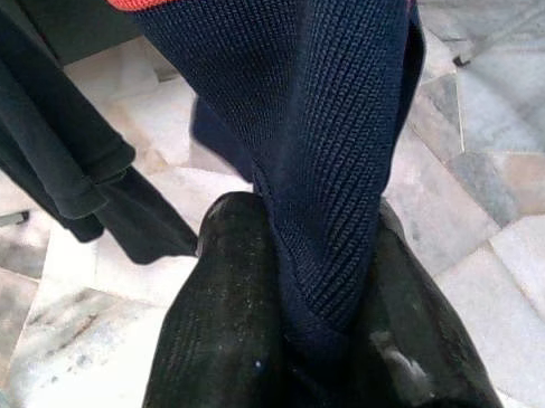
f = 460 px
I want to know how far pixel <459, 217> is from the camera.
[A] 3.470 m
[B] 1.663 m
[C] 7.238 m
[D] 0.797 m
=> D
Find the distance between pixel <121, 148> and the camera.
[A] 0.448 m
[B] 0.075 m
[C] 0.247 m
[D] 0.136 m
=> A
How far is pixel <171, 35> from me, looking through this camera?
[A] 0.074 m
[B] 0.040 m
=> A
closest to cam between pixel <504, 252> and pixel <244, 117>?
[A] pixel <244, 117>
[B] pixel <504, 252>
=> A
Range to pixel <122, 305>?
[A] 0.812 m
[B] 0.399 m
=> A
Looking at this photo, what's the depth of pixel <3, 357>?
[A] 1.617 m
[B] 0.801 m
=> B
